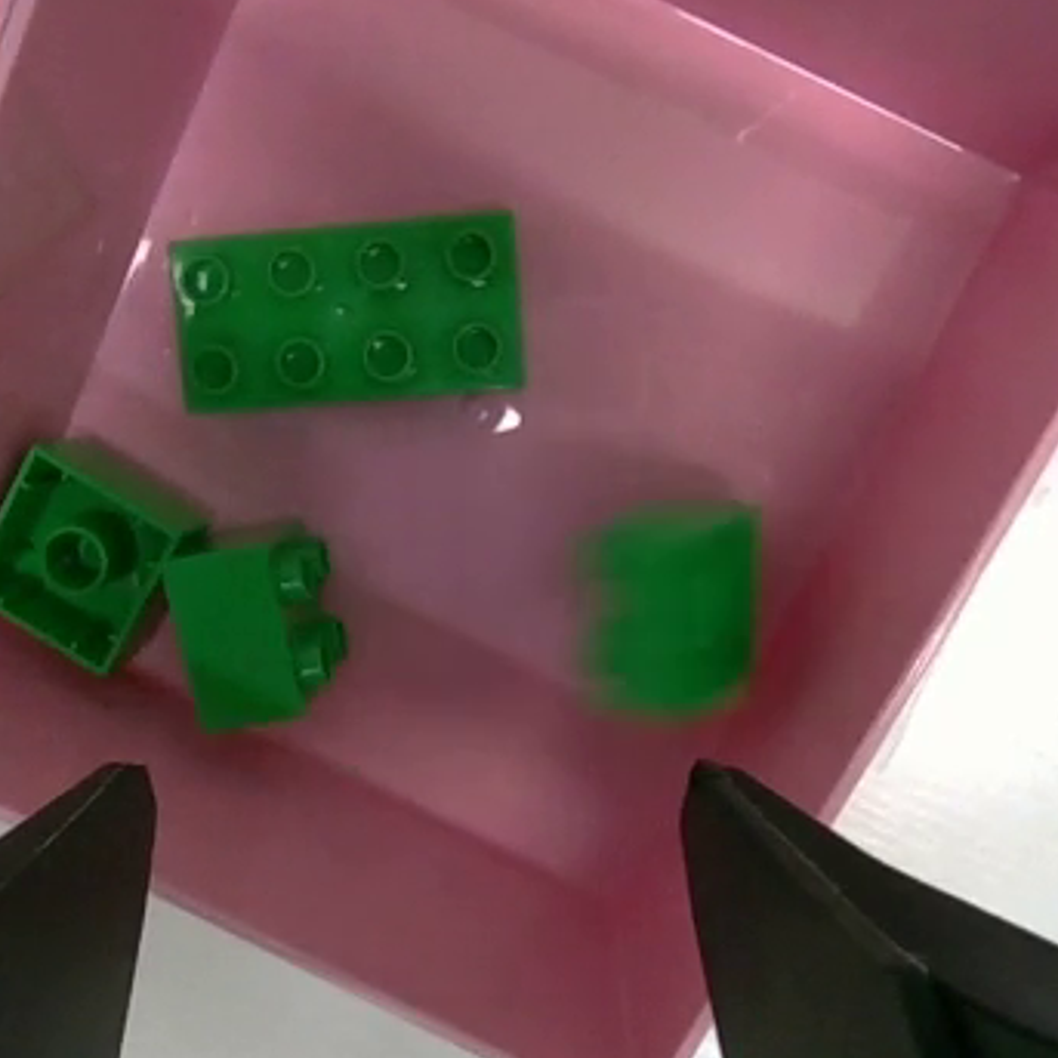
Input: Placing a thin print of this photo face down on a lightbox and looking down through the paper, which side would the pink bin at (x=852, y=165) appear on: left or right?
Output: Left.
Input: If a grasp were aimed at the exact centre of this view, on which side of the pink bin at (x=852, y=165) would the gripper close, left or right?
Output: Left.
